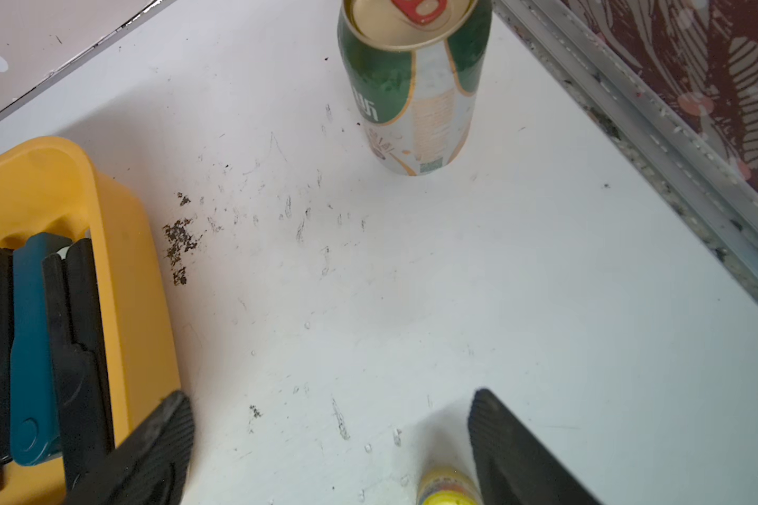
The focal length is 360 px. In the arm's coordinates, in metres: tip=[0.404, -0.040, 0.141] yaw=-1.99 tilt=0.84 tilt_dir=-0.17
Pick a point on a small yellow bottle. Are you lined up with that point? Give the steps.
Small yellow bottle: pixel (448, 499)
Spot straight below the gripper: (390, 372)
Gap right in the image ≈ 0.028 m
Gap up in the image ≈ -0.046 m
Image right, in the arm's axes = (cos(yaw), sin(yaw)) = (cos(-1.99), sin(-1.99)) = (-0.407, -0.913)
Image up, in the arm's axes = (-sin(yaw), cos(yaw)) = (0.913, -0.407)
Move = gap right × image right + gap up × image up = 0.028 × (-0.407, -0.913) + (-0.046) × (0.913, -0.407) = (-0.053, -0.007) m
Target = tip + move = (0.404, -0.040) + (-0.053, -0.007) = (0.351, -0.047) m
Length of the move = √((-0.053)² + (-0.007)²) = 0.053 m
Lined up (within 0.02 m)? 0.053 ≥ 0.02, so no
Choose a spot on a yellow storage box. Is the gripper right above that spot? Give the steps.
Yellow storage box: pixel (133, 244)
Spot straight below the gripper: (390, 372)
Gap right in the image ≈ -0.151 m
Gap up in the image ≈ 0.067 m
Image right, in the arm's axes = (cos(yaw), sin(yaw)) = (cos(-1.99), sin(-1.99)) = (-0.407, -0.913)
Image up, in the arm's axes = (-sin(yaw), cos(yaw)) = (0.913, -0.407)
Move = gap right × image right + gap up × image up = -0.151 × (-0.407, -0.913) + 0.067 × (0.913, -0.407) = (0.123, 0.111) m
Target = tip + move = (0.404, -0.040) + (0.123, 0.111) = (0.527, 0.071) m
Length of the move = √(0.123² + 0.111²) = 0.166 m
Lined up (within 0.02 m)? 0.166 ≥ 0.02, so no
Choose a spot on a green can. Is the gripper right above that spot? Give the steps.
Green can: pixel (415, 52)
Spot straight below the gripper: (390, 372)
Gap right in the image ≈ 0.028 m
Gap up in the image ≈ 0.111 m
Image right, in the arm's axes = (cos(yaw), sin(yaw)) = (cos(-1.99), sin(-1.99)) = (-0.407, -0.913)
Image up, in the arm's axes = (-sin(yaw), cos(yaw)) = (0.913, -0.407)
Move = gap right × image right + gap up × image up = 0.028 × (-0.407, -0.913) + 0.111 × (0.913, -0.407) = (0.090, -0.071) m
Target = tip + move = (0.404, -0.040) + (0.090, -0.071) = (0.494, -0.111) m
Length of the move = √(0.090² + (-0.071)²) = 0.115 m
Lined up (within 0.02 m)? 0.115 ≥ 0.02, so no
